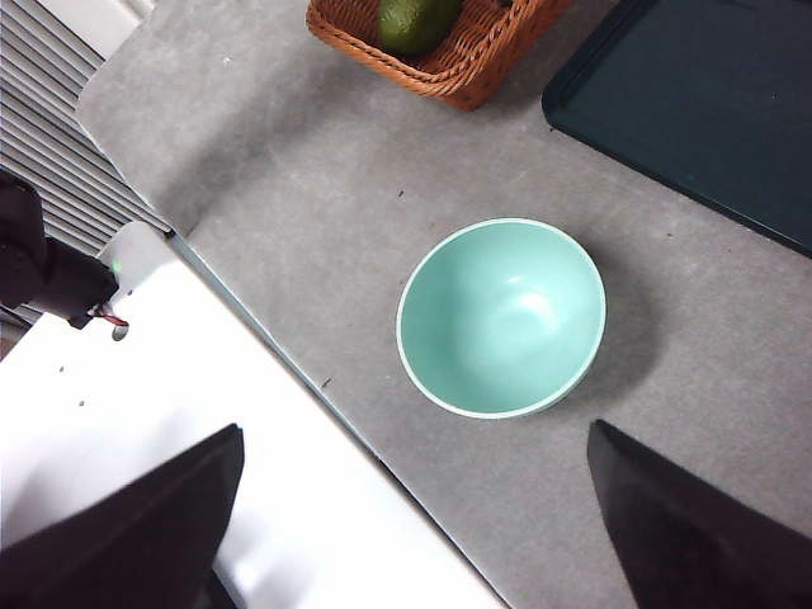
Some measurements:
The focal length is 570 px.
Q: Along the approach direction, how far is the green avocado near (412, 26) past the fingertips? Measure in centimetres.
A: Approx. 39.1 centimetres
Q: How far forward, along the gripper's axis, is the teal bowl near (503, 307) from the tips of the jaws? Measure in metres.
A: Approx. 0.243 metres
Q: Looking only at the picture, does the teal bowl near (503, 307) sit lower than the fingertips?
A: No
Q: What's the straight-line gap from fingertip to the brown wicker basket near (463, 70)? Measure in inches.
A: Approx. 12.9 inches
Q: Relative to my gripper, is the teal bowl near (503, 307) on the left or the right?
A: Right
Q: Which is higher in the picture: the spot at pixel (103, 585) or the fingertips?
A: The fingertips
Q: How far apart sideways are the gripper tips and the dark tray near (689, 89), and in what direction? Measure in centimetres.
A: Right: 18.2 centimetres
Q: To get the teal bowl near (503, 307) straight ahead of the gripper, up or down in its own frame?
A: Down
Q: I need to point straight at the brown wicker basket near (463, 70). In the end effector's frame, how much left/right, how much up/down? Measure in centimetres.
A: Right: 3.2 centimetres and up: 7.8 centimetres
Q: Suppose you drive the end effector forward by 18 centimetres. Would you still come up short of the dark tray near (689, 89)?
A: Yes
